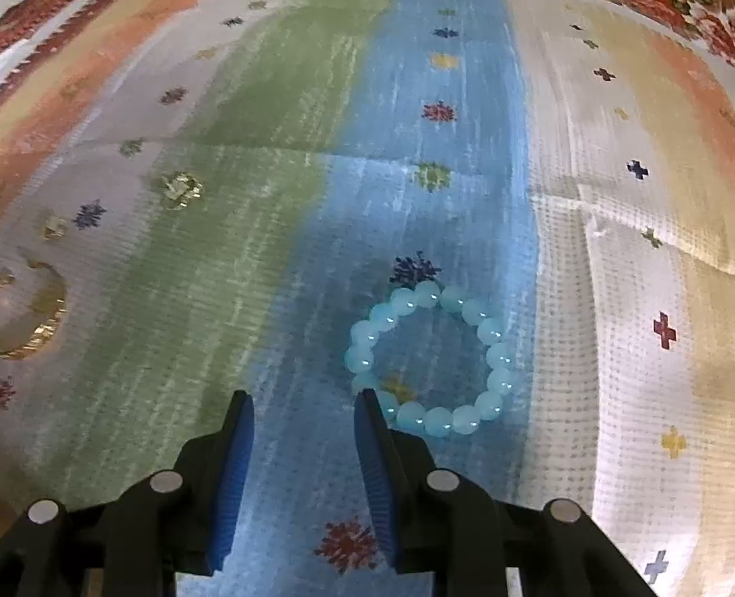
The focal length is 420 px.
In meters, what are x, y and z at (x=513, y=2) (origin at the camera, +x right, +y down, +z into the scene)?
(0.173, -0.319, 0.346)

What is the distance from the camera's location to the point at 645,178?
22.5 centimetres

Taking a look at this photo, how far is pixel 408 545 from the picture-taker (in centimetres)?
6.7

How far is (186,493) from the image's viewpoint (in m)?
0.072

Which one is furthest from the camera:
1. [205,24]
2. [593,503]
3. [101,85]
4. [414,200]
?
[205,24]

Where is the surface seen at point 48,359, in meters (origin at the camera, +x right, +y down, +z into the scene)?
(-0.161, 0.031, 0.163)

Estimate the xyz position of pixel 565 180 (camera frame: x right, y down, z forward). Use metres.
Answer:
(0.118, -0.068, 0.217)

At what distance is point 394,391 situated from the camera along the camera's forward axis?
0.163 meters

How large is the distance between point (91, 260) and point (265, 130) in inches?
5.09

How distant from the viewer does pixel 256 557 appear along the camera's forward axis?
128mm

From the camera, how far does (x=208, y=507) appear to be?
0.070 m

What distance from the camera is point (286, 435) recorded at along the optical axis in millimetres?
154

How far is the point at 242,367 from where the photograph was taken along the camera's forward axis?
0.167 m

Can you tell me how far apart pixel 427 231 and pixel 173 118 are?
19.1 centimetres

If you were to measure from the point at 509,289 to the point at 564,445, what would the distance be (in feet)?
0.244

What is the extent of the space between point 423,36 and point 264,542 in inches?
14.06

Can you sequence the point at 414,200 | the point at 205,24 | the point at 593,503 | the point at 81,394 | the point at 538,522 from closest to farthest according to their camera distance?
the point at 538,522
the point at 593,503
the point at 81,394
the point at 414,200
the point at 205,24

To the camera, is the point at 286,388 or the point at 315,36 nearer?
the point at 286,388

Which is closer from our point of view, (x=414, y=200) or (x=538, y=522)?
(x=538, y=522)

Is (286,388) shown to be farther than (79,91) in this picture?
No

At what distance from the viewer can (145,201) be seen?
0.688ft

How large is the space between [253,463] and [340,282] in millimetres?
87

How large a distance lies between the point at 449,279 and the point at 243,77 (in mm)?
213
